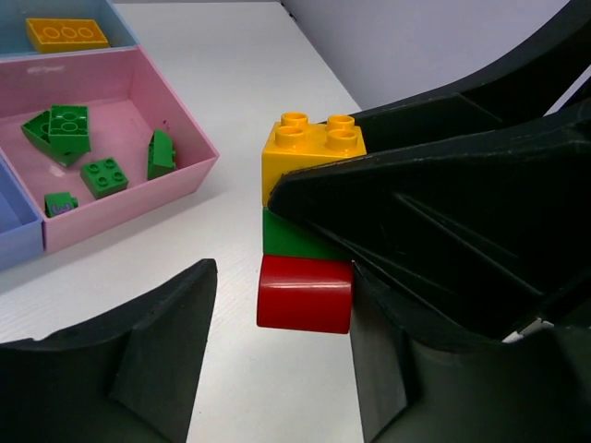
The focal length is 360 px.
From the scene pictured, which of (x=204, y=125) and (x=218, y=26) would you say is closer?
(x=204, y=125)

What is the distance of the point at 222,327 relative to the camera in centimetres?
36.9

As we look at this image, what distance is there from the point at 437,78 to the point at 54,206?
0.60m

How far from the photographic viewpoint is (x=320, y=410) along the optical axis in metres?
0.38

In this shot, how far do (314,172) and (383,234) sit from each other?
0.03m

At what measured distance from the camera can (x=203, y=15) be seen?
564 mm

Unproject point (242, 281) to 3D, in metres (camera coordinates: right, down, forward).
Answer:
(-0.055, 0.060, 0.403)

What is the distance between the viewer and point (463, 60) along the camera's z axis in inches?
22.96

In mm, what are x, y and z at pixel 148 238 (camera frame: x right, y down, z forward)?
(-147, 12, 369)

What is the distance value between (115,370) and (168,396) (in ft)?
0.11

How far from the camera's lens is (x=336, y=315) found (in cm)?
11.5

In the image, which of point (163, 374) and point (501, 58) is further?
point (501, 58)

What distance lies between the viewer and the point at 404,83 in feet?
2.15

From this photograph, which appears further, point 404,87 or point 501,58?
point 404,87

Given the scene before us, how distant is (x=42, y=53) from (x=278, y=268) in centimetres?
37.3

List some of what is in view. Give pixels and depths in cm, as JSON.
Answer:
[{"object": "rounded red brick", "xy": [305, 293], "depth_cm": 11.4}, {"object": "pink tray", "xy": [129, 208], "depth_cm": 33.9}]

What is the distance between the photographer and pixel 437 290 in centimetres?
11.0

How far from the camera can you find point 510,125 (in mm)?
129
